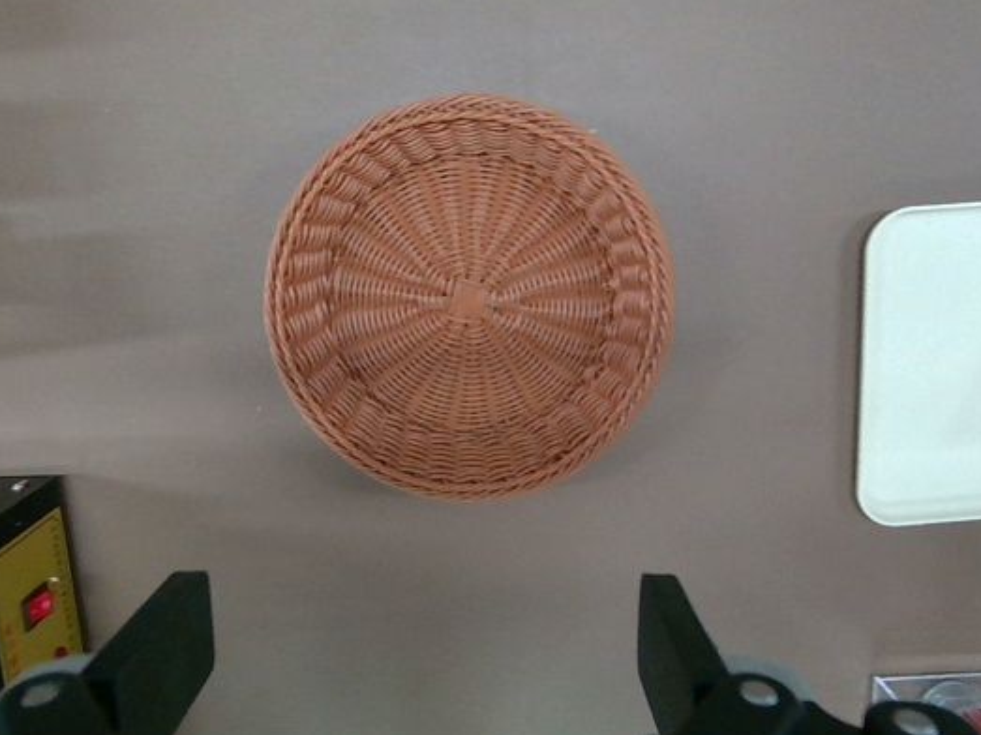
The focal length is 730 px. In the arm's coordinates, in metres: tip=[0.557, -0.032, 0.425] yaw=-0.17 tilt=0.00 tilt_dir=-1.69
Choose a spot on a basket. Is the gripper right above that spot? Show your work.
Basket: pixel (471, 293)
Where the gripper would land: (466, 328)
Gap right in the image ≈ 0.004 m
Gap up in the image ≈ 0.027 m
Image right, in the arm's axes = (cos(yaw), sin(yaw)) = (cos(-0.17), sin(-0.17)) = (0.986, -0.169)
Image up, in the arm's axes = (-sin(yaw), cos(yaw)) = (0.169, 0.986)
Move = gap right × image right + gap up × image up = 0.004 × (0.986, -0.169) + 0.027 × (0.169, 0.986) = (0.009, 0.026) m
Goal = tip + move = (0.557, -0.032) + (0.009, 0.026) = (0.566, -0.006) m
Length of the move = √(0.009² + 0.026²) = 0.028 m
Lined up (within 0.02 m)? 0.028 ≥ 0.02, so no
